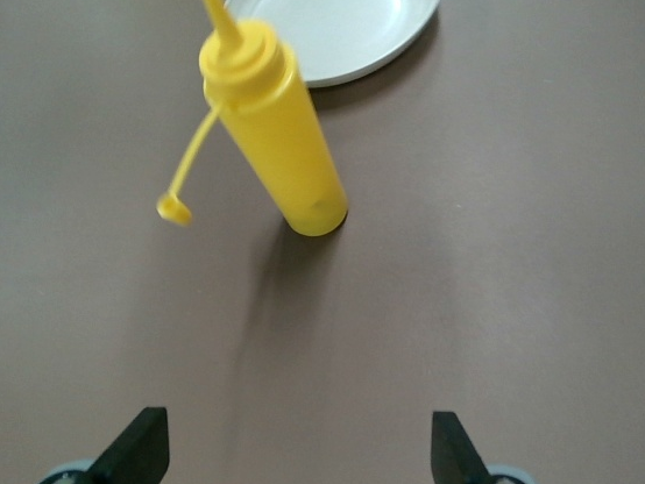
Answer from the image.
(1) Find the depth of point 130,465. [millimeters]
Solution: About 121 mm.
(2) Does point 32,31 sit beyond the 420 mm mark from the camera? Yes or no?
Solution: Yes.
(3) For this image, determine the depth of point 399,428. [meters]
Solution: About 0.253 m.
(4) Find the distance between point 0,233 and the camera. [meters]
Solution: About 0.404 m.
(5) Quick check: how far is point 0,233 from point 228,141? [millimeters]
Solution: About 222 mm.
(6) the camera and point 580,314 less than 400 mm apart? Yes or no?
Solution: Yes.
